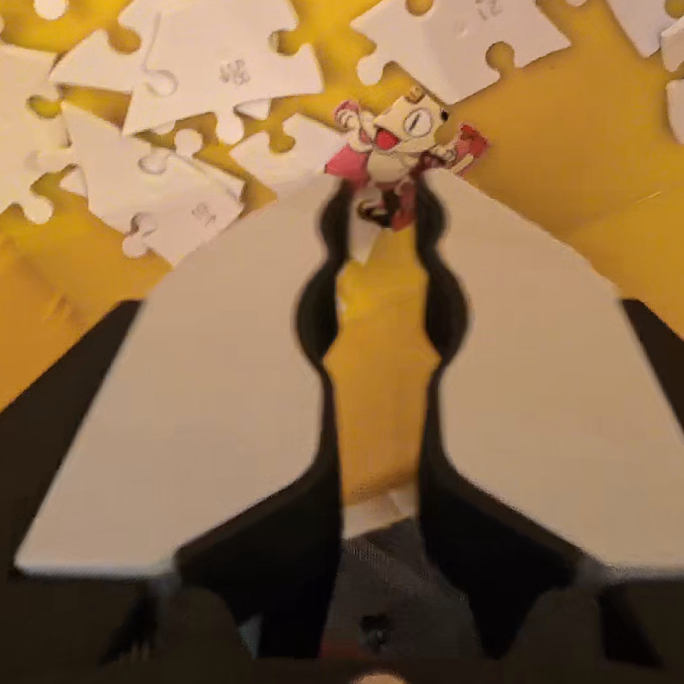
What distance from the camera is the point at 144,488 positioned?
7.4 cm

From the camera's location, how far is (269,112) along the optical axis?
0.452ft

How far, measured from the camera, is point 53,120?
0.447ft

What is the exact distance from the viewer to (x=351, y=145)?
140mm

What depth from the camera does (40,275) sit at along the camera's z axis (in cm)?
16.4
